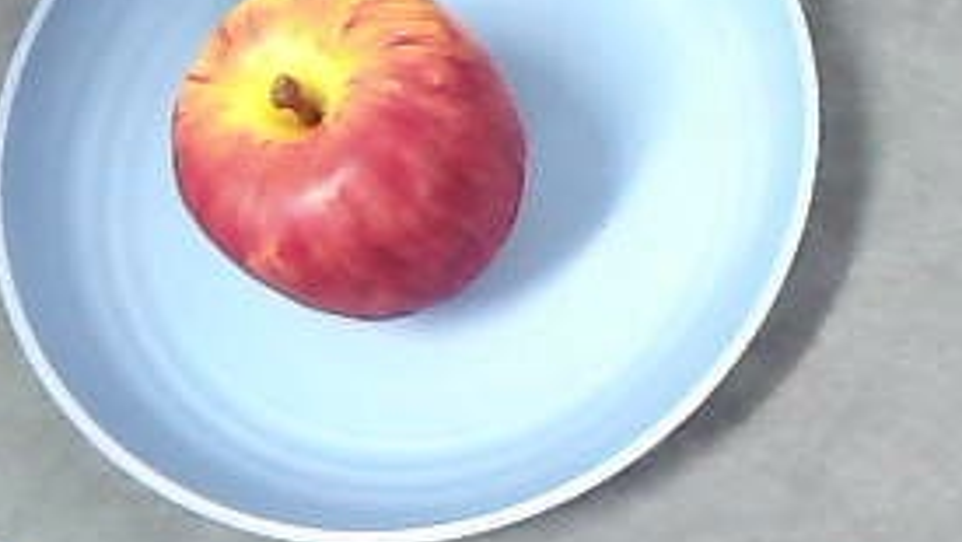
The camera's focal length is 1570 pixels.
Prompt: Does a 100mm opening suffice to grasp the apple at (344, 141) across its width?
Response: yes

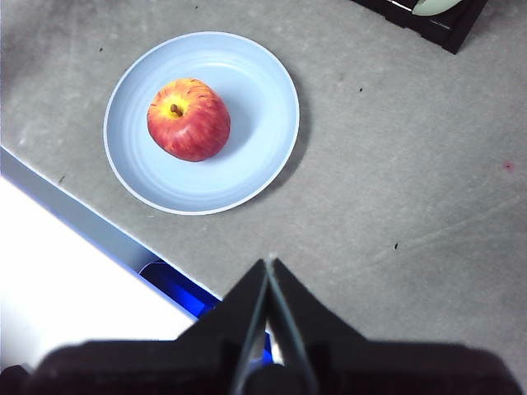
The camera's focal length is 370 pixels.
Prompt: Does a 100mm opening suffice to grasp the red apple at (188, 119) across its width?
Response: yes

